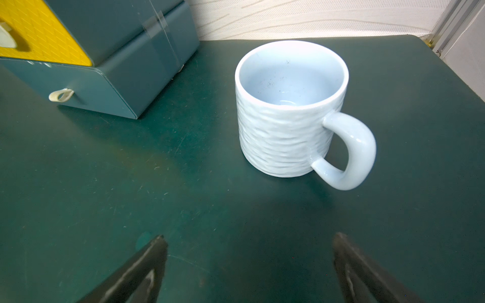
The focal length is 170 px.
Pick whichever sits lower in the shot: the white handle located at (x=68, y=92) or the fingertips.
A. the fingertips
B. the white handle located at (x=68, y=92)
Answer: A.
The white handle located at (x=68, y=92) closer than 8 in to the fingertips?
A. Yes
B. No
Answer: B.
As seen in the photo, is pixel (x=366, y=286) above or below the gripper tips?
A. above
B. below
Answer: B.
